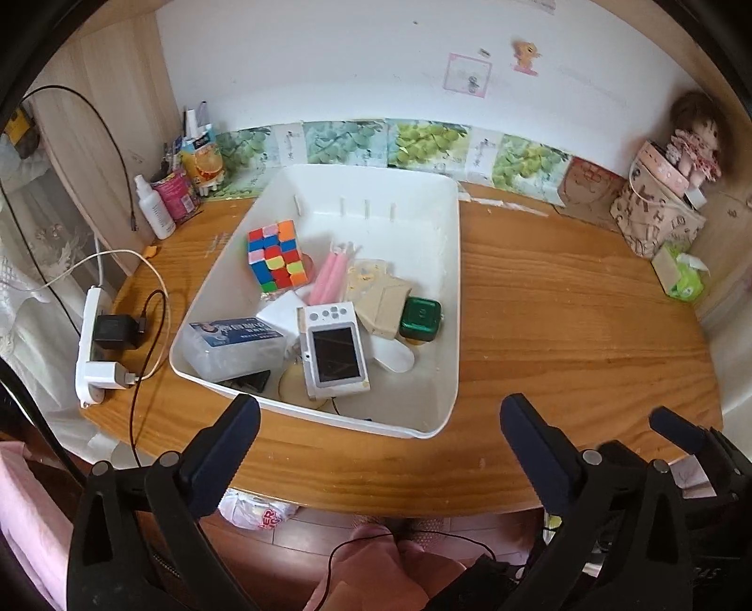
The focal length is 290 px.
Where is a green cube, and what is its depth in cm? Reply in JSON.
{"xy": [421, 319], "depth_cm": 28.0}
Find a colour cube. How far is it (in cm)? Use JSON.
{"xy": [276, 254], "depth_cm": 28.6}
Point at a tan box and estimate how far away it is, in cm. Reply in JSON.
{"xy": [386, 301], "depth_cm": 28.2}
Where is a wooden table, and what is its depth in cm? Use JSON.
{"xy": [563, 329], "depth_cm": 32.5}
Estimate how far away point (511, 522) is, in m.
0.761
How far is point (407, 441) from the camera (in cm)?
26.0
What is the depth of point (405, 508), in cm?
22.5
